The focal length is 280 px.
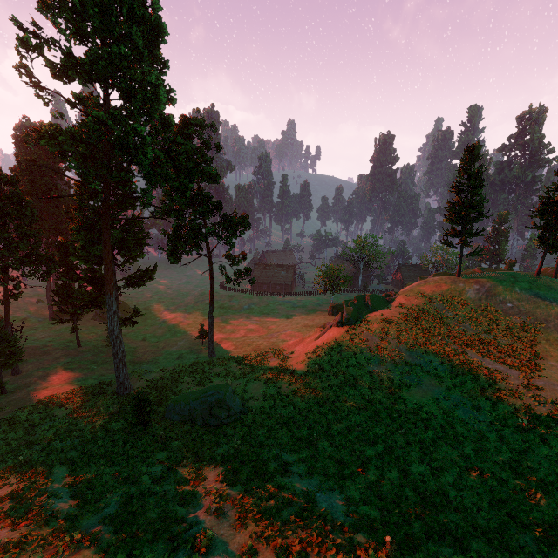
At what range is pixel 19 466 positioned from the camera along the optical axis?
1830cm

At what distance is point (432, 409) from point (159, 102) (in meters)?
31.3

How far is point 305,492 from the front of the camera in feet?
46.4

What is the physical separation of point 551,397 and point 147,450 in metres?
26.4

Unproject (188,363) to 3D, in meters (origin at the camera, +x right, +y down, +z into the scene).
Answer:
(-11.86, 11.05, 36.66)

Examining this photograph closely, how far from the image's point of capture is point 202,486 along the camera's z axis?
15.1 meters

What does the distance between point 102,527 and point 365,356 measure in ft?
71.8

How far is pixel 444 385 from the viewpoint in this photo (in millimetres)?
21234

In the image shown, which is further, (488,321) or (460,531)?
(488,321)

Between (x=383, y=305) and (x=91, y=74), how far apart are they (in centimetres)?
3636

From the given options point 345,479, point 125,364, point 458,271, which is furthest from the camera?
point 458,271

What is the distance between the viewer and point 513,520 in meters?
11.9

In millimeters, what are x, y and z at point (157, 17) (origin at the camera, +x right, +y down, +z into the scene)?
(-9509, -20415, 21812)

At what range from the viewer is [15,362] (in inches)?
1120

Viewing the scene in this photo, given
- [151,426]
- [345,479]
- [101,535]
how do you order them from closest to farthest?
[101,535] < [345,479] < [151,426]

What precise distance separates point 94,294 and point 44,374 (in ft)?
35.5

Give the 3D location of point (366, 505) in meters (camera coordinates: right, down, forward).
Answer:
(4.21, 10.88, 13.41)

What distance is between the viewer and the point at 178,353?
4106 cm

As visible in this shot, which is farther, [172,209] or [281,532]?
[172,209]

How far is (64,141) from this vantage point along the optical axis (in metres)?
24.5

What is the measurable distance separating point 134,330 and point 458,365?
168 ft

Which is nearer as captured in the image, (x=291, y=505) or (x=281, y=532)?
(x=281, y=532)

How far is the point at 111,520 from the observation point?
12.4 metres
